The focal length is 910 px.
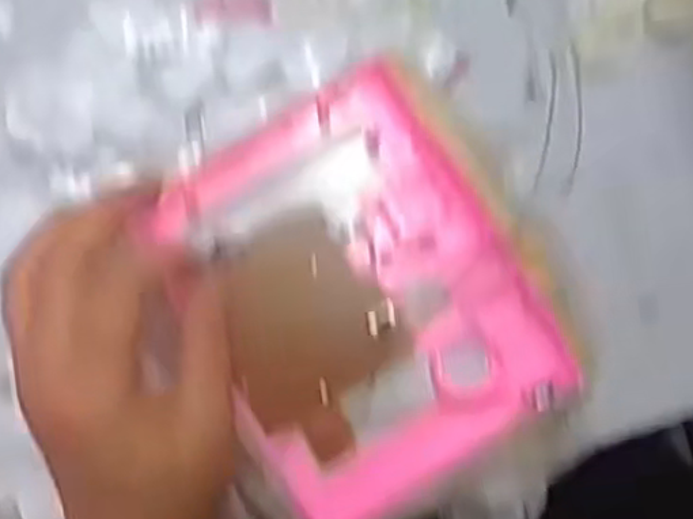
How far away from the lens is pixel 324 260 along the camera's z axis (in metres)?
0.39

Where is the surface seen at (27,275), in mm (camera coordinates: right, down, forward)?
(-115, 6, 326)

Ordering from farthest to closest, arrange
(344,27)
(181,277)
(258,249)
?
(344,27)
(258,249)
(181,277)

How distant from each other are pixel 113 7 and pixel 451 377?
228 mm

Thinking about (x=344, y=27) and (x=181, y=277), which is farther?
(x=344, y=27)

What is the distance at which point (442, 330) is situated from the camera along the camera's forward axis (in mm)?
396

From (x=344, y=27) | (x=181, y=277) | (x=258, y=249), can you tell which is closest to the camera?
(x=181, y=277)

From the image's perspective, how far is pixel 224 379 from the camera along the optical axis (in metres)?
0.33

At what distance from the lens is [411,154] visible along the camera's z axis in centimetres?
39.8

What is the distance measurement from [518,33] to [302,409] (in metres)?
0.21

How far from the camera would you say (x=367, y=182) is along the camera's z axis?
0.40 meters

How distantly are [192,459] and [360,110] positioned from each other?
0.17 metres

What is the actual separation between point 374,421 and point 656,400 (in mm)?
136

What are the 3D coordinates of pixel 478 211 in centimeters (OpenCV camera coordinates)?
(5.7, -2.1, 39.5)

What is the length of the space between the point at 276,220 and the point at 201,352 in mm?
86

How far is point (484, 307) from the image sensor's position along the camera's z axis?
0.40 metres

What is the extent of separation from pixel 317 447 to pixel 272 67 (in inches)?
6.82

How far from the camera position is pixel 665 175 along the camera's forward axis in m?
0.44

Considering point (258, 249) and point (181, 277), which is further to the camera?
point (258, 249)

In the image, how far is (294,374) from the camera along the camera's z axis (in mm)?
386

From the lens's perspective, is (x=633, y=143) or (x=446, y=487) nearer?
(x=446, y=487)

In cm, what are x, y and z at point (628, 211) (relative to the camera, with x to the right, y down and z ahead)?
(13.5, -2.3, 44.0)

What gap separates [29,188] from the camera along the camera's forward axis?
0.41 metres
